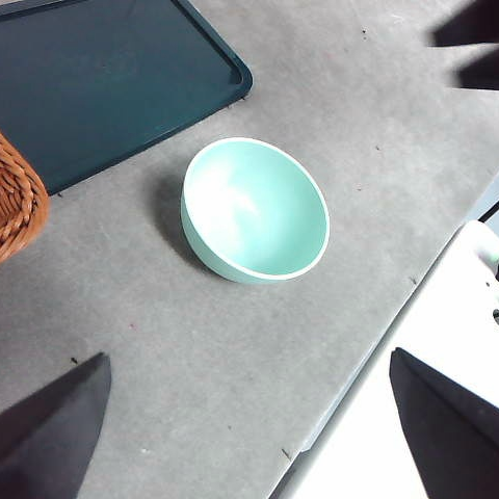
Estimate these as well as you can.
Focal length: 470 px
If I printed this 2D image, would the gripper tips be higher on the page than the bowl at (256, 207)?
no

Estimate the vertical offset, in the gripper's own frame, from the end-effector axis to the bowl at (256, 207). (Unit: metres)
0.041 down

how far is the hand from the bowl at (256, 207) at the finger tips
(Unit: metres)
0.307

